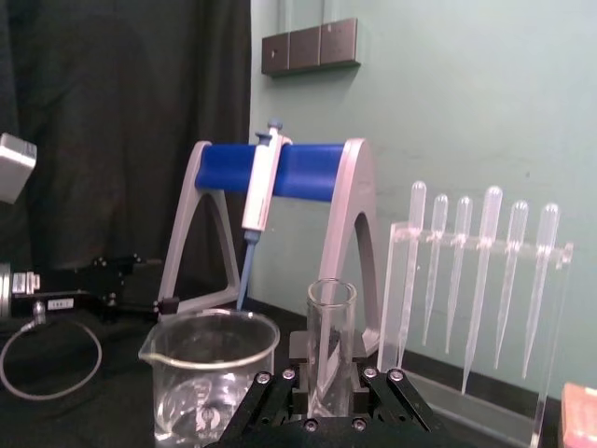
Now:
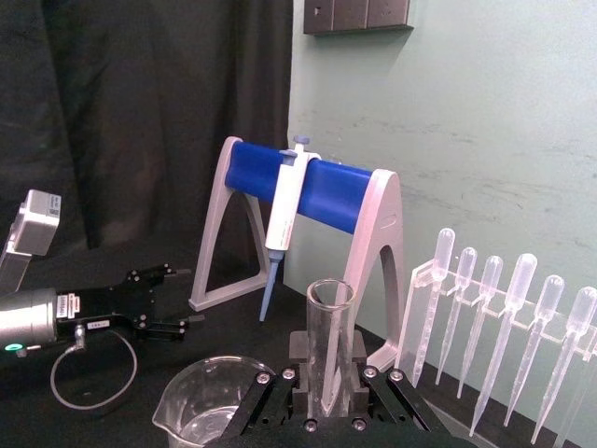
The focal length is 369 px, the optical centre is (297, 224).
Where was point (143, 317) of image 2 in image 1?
[112, 295]
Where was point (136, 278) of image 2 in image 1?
[103, 263]
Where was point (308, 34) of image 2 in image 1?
[265, 74]
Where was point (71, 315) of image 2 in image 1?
[30, 291]
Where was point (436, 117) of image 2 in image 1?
[386, 138]
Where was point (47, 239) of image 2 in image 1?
[19, 181]
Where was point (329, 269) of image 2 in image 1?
[294, 299]
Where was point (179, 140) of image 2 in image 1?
[140, 167]
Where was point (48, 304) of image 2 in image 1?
[5, 278]
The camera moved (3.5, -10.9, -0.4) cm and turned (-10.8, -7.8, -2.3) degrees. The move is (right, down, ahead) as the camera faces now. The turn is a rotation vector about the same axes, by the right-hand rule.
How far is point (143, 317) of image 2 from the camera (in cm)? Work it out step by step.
Same point in image 1: (112, 295)
Lens distortion: small
Corrected for the turn = (112, 295) rotated by (10.8, 7.8, 2.3) degrees = (172, 217)
Parallax in y = 217 - 317 = -100 px
Pixels from centre = 217 - 224 = -7 px
Depth = (focal length * move down - pixels from centre * move ahead) / parallax = (369 * (-10.9) - (-7) * (-0.4)) / (-100) = (-4022.1 - 2.8) / (-100) = -4024.9 / (-100) = 40.2 cm
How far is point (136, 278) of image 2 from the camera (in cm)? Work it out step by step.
Same point in image 1: (103, 263)
Lens distortion: small
Corrected for the turn = (103, 263) rotated by (10.8, 7.8, 2.3) degrees = (163, 187)
Parallax in y = 187 - 278 = -91 px
Pixels from centre = 187 - 224 = -37 px
Depth = (focal length * move down - pixels from centre * move ahead) / parallax = (369 * (-10.9) - (-37) * (-0.4)) / (-91) = (-4022.1 - 14.8) / (-91) = -4036.9 / (-91) = 44.4 cm
